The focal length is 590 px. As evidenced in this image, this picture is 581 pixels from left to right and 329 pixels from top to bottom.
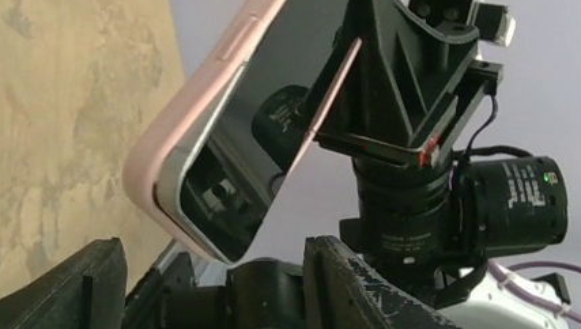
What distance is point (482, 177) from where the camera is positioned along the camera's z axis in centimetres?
36.5

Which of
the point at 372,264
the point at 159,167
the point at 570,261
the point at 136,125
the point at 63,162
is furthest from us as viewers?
the point at 570,261

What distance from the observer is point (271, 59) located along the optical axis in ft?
0.614

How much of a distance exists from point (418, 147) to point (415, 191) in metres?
0.065

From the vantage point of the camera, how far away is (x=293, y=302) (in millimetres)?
513

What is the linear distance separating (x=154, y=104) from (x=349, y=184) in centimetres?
29.8

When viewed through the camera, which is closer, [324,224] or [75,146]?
[75,146]

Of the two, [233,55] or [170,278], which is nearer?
[233,55]

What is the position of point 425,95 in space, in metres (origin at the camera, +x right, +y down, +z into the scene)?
(0.067, -0.035, 0.300)

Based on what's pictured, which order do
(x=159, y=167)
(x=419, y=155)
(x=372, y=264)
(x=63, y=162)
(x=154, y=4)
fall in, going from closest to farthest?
(x=159, y=167), (x=419, y=155), (x=372, y=264), (x=63, y=162), (x=154, y=4)

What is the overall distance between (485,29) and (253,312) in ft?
0.958

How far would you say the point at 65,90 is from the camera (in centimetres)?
44.9

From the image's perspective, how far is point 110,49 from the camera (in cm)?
54.0

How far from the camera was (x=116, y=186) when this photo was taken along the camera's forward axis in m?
0.519

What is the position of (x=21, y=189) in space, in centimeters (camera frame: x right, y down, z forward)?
(-17.9, 1.7, 37.5)

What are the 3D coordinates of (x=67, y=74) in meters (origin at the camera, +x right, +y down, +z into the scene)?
(-0.179, -0.072, 0.453)

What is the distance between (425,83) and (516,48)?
1.577ft

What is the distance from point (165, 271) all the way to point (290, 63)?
436 mm

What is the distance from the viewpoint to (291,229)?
83.5 centimetres

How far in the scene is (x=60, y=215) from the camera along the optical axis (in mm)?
420

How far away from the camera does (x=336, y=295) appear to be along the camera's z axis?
0.368 feet

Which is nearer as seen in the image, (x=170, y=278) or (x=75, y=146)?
(x=75, y=146)

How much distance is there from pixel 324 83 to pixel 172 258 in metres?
0.422
